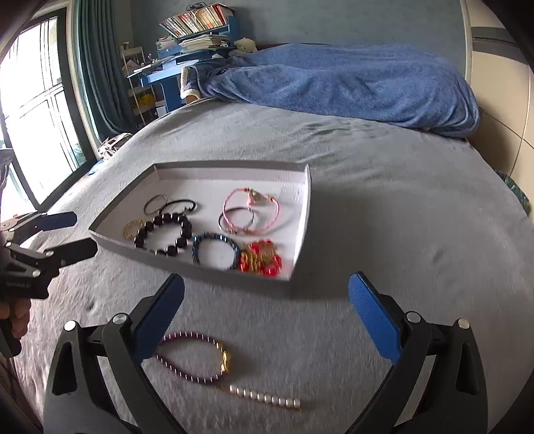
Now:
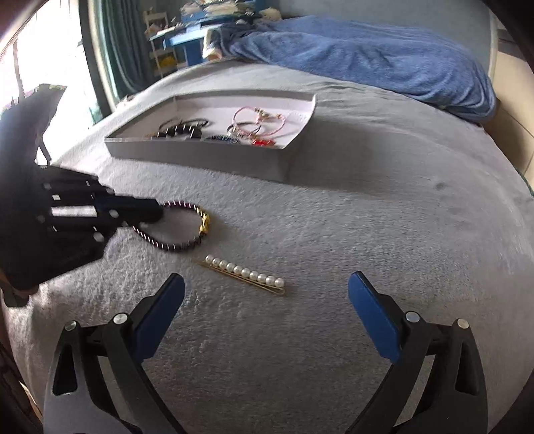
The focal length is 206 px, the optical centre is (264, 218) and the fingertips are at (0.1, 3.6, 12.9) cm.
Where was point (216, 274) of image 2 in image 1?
[242, 400]
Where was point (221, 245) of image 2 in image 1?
[242, 375]
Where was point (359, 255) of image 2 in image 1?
[362, 365]
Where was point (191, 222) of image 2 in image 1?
[207, 353]
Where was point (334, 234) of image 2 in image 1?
[340, 350]
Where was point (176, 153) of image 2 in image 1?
[172, 267]
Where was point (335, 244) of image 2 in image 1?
[341, 360]
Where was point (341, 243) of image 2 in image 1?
[346, 359]
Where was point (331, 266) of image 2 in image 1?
[338, 381]
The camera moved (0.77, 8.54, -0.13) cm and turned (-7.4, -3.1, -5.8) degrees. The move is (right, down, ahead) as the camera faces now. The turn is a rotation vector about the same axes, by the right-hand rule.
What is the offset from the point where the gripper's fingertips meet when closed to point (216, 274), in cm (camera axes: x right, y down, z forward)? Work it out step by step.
Match in image 1: (242, 400)
Lens distortion: too large to triangulate
Estimated depth ≈ 13.0 cm
Right of the camera ≈ -3.2 cm
Down from the camera ≈ 3.7 cm
From the fingertips = (right, down, depth) - fingertips = (-3.2, 3.7, 13.0) - (0.1, 3.6, 12.9) = (-3.3, 0.1, 0.1) cm
Between the fingers? maybe
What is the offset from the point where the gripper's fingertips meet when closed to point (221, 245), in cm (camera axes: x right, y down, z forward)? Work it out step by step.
Match in image 1: (242, 375)
Lens distortion: too large to triangulate
Estimated depth ≈ 14.6 cm
Right of the camera = (x - centre x) · depth / focal length = (221 - 264) · 14.6 / 206 = -3.0 cm
Down from the camera = (y - centre y) · depth / focal length = (245 - 218) · 14.6 / 206 = 1.9 cm
From the fingertips = (right, down, depth) - fingertips = (-3.0, 1.9, 14.6) - (0.1, 3.6, 12.9) = (-3.1, -1.7, 1.7) cm
Between the fingers? no
